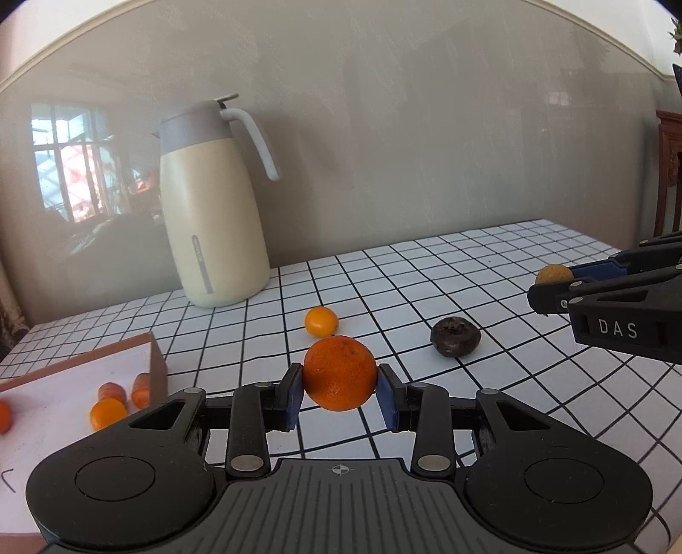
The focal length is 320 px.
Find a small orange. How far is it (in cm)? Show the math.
Pixel: (320, 320)
Edges: (304, 322), (338, 322)
Span in the image = 338 − 304 = 34 px
Physical span ≈ 3.4 cm
Depth = focal length × physical span ÷ span in the image = 320 × 3.4 ÷ 34 = 32.0 cm
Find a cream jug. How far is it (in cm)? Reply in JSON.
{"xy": [213, 212], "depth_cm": 36.4}
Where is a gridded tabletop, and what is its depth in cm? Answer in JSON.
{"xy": [513, 380], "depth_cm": 22.6}
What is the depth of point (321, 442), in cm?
20.5
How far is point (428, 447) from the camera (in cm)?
6.7
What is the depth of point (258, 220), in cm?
42.4
